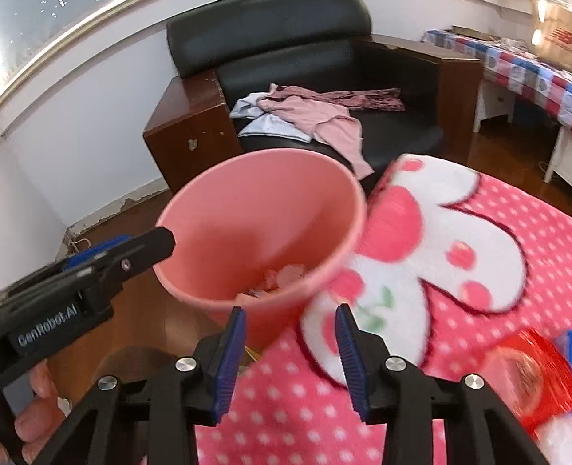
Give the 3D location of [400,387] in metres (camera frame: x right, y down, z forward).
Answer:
(0.032, 0.043, 0.063)

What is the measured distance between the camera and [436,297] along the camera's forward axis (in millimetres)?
198

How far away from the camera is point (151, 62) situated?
0.923 metres

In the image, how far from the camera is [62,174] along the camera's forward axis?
109.2 cm

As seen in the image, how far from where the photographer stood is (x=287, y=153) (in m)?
0.335

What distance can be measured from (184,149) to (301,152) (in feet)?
1.005

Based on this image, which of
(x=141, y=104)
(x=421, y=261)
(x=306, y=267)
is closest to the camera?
(x=421, y=261)

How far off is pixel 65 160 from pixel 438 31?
7.116 ft

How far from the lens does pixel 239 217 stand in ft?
1.276

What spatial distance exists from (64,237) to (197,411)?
1.745m

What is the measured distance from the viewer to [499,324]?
165mm

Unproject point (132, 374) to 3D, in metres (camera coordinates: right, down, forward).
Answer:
(-0.165, 0.148, 0.229)

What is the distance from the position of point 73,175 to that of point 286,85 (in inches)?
46.95

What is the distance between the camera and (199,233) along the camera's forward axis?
1.143 ft

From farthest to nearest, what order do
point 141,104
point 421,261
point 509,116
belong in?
1. point 509,116
2. point 141,104
3. point 421,261

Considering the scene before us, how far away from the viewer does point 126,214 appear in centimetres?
132.4

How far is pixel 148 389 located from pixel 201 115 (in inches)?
20.26

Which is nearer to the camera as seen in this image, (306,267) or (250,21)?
(306,267)

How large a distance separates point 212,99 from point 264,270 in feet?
1.185

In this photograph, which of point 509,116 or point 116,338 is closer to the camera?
point 116,338

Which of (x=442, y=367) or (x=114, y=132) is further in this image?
(x=114, y=132)

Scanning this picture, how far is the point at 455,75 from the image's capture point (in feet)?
1.772

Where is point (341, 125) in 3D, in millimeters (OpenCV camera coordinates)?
(139, -274, 654)
